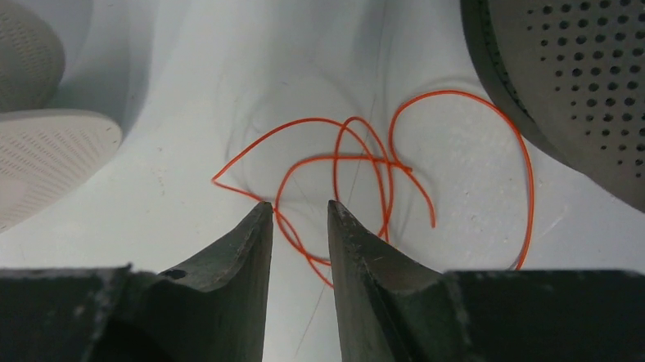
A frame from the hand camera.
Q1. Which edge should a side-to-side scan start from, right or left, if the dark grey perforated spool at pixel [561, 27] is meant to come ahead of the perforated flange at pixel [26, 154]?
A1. Right.

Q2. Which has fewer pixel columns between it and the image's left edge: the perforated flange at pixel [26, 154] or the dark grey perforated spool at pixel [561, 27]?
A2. The perforated flange.

